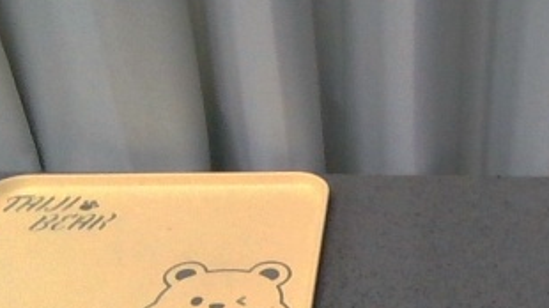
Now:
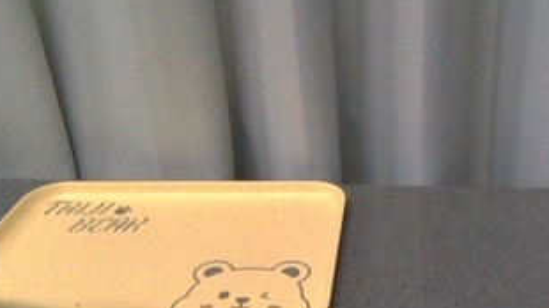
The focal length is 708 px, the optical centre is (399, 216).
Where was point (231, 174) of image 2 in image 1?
[206, 164]
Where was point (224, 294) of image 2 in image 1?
[196, 300]
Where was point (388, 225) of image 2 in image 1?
[375, 220]
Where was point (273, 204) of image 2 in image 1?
[252, 197]
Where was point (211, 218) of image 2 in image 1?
[185, 214]
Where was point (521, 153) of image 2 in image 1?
[517, 139]
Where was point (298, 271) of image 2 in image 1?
[277, 273]
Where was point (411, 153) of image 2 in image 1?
[399, 140]
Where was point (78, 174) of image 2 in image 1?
[42, 165]
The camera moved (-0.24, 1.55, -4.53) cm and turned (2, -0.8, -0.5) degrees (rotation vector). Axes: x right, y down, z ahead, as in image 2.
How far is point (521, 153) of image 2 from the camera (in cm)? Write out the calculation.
Match in image 1: (517, 139)
Lens distortion: small
Without the rotation = (517, 139) rotated by (-2, 0.8, 0.5) degrees = (527, 165)
Parallax in y = 165 − 153 = 12 px
Pixels from centre = 165 − 216 = -51 px
Depth = (focal length × move down − pixels from centre × move ahead) ÷ parallax = (708 × 1.55 − (-51) × (-4.53)) ÷ 12 = (1097.4 − 231.03) ÷ 12 = 866.37 ÷ 12 = 72.2 cm
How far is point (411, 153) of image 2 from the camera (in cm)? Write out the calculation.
Match in image 1: (399, 140)
Lens distortion: small
Without the rotation = (399, 140) rotated by (-2, 0.8, 0.5) degrees = (409, 165)
Parallax in y = 165 − 153 = 12 px
Pixels from centre = 165 − 216 = -51 px
Depth = (focal length × move down − pixels from centre × move ahead) ÷ parallax = (708 × 1.55 − (-51) × (-4.53)) ÷ 12 = (1097.4 − 231.03) ÷ 12 = 866.37 ÷ 12 = 72.2 cm
